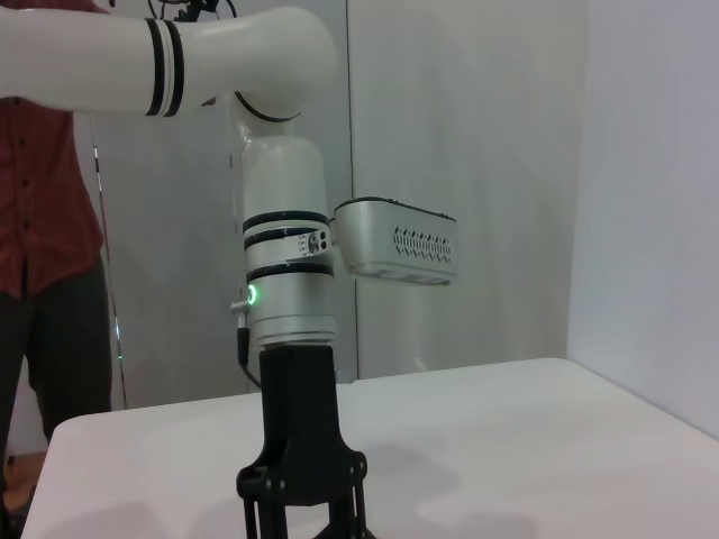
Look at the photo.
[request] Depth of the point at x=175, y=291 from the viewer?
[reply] 191.3 cm
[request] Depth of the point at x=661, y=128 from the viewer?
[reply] 67.1 cm
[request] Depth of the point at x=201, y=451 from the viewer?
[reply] 59.8 cm
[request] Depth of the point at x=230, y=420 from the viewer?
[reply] 65.9 cm
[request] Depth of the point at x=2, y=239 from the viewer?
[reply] 109.2 cm
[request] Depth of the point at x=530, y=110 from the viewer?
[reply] 114.6 cm
